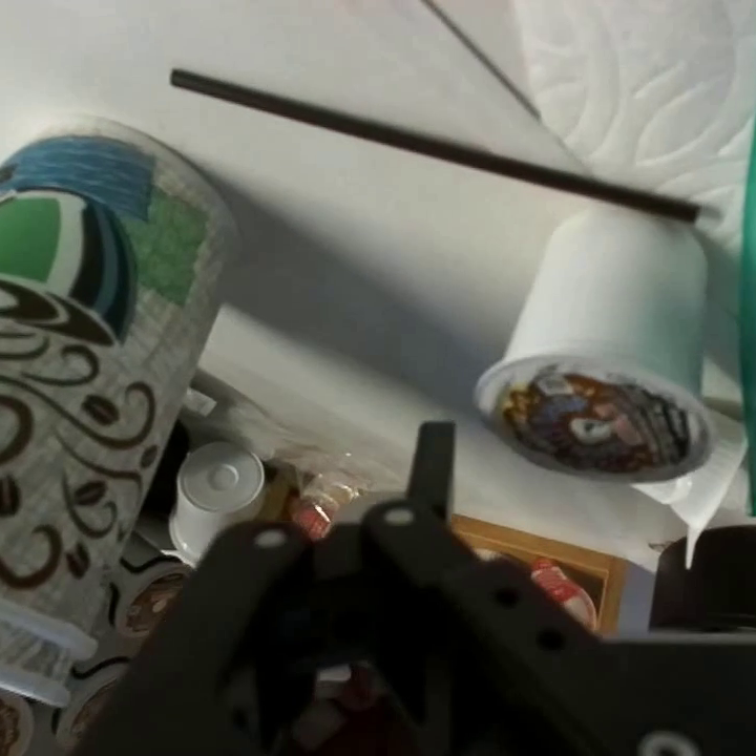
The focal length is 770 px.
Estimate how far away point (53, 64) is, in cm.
18.1
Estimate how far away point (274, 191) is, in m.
0.198
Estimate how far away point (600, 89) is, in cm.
14.5
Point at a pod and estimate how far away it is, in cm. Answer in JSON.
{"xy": [621, 284], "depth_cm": 15.3}
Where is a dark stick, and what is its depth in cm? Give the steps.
Pixel: (437, 148)
Edge pixels: (170, 78), (700, 215)
Size in pixels = √((700 - 170)² + (215 - 78)²) = 547 px
True size ≈ 12.1 cm
Depth = focal length · true size / size in pixels = 770 · 12.1 / 547 = 17.0 cm
